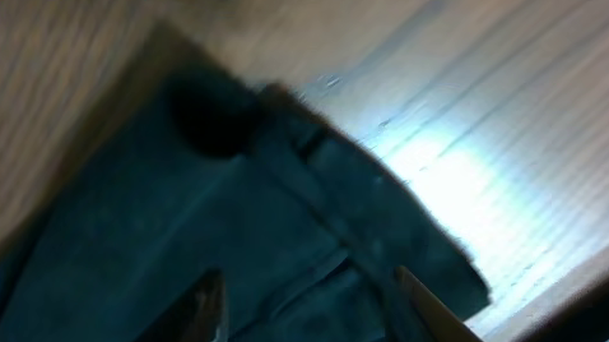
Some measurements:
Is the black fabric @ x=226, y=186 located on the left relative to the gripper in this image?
Yes.
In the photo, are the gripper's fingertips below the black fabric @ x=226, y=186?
Yes.
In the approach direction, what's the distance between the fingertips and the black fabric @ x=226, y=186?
About 3.3 in, forward only.
